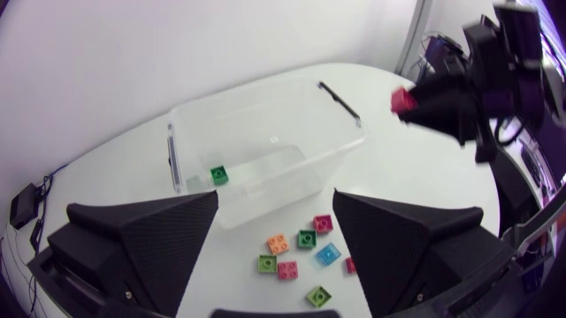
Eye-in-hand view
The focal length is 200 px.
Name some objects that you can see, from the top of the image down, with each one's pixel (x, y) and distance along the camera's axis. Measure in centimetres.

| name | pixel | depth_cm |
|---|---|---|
| clear plastic bin | [263, 148] | 45.0 |
| lime green toy brick | [219, 176] | 39.9 |
| lime green toy brick | [307, 238] | 33.4 |
| orange toy brick | [278, 244] | 32.0 |
| blue toy brick | [329, 253] | 30.7 |
| lime green toy brick | [266, 263] | 30.0 |
| lime green toy brick | [319, 296] | 25.9 |

